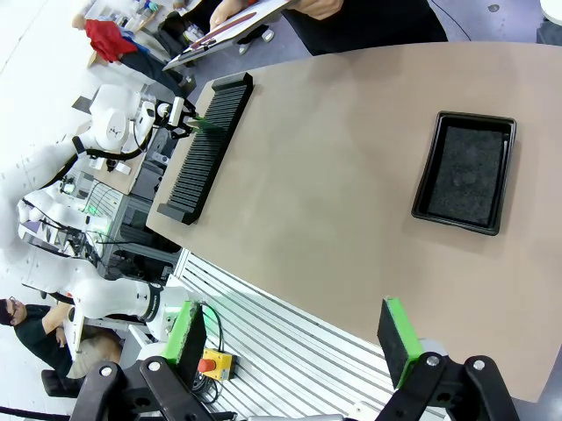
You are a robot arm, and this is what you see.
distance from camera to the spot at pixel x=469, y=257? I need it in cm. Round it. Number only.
40
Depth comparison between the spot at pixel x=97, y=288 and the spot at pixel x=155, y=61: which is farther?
spot at pixel x=155, y=61
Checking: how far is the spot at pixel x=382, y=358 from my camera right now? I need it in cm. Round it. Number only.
58
